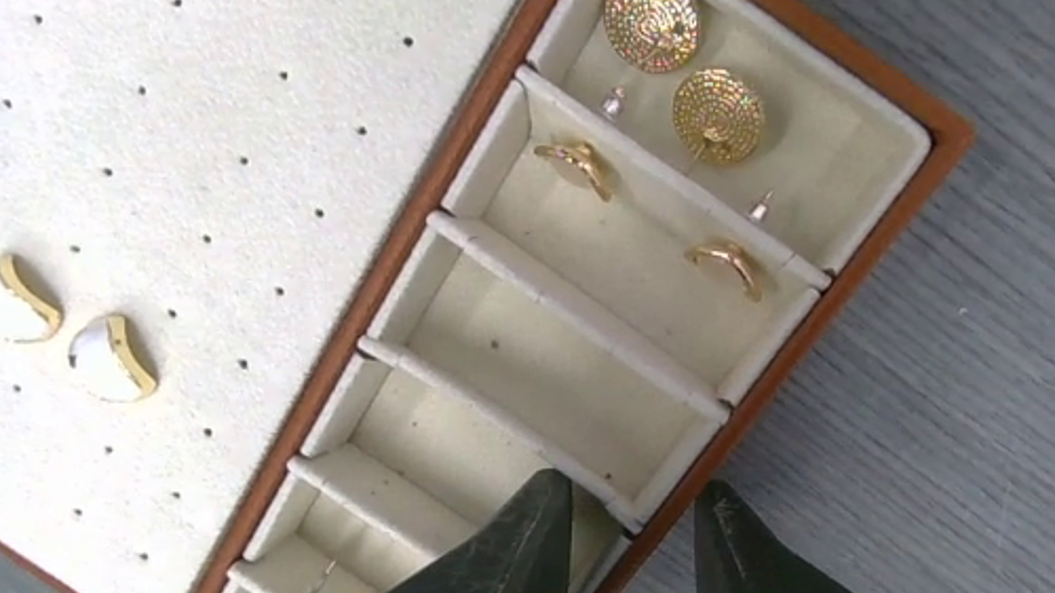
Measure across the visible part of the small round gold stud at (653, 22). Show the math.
Real size ~ 1.4 cm
Edge pixels: (604, 22), (699, 22)
Size in the image = 699 - 604 = 95 px
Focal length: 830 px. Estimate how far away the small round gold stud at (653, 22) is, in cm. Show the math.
Depth = focal length * real size / size in the image = 830 * 1.4 / 95 = 12.2 cm
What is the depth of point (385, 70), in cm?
12.3
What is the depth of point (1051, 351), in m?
0.139
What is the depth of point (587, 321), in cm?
13.1
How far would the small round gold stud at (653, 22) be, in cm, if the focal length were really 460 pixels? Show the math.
Depth = focal length * real size / size in the image = 460 * 1.4 / 95 = 6.8 cm
